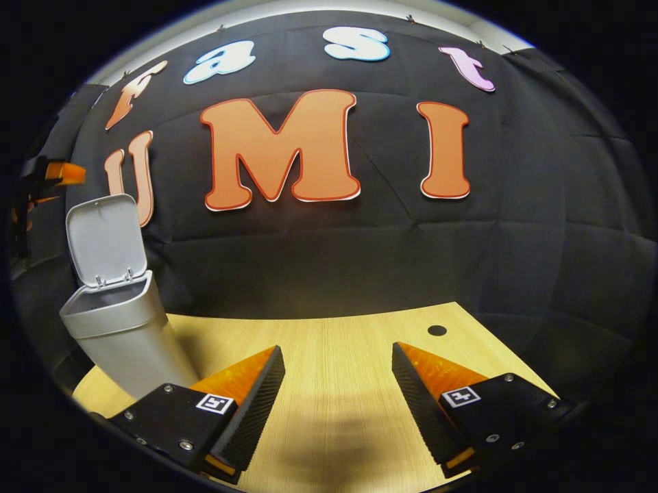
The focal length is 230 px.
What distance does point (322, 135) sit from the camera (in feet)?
1.41

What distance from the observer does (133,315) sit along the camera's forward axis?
0.705ft

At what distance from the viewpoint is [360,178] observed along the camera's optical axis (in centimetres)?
47.4

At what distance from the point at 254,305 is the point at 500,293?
2.674 ft

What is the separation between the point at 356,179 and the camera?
473 mm

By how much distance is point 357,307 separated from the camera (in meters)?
0.60

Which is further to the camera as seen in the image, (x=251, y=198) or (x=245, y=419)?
(x=251, y=198)

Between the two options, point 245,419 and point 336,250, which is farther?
point 336,250

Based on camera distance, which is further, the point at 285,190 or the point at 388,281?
the point at 388,281

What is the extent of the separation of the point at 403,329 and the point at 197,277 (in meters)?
0.58

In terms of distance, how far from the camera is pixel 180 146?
0.41 m

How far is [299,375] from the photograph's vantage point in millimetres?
394

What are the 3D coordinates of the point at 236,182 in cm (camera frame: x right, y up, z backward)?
(-20.1, 16.5, -45.3)

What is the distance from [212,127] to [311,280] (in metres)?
0.49

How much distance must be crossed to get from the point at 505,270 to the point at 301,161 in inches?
28.43

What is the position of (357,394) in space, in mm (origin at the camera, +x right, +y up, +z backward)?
(57, -311, -334)

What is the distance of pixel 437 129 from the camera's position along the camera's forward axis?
0.44 m

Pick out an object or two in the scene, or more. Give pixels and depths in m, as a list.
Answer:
- table [334,335]: 0.526 m
